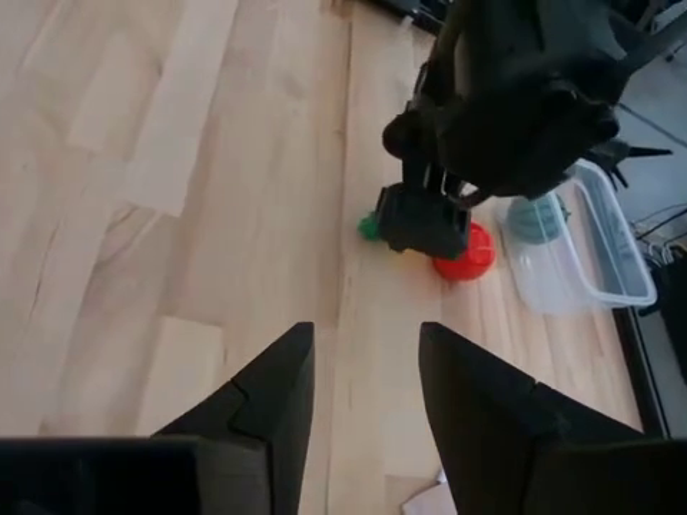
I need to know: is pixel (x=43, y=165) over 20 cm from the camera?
Yes.
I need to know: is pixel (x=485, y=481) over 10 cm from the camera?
No.
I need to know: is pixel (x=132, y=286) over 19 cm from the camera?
Yes.
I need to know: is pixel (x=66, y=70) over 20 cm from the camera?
Yes.
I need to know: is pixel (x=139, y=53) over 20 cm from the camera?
Yes.
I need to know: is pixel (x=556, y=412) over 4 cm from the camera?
Yes.
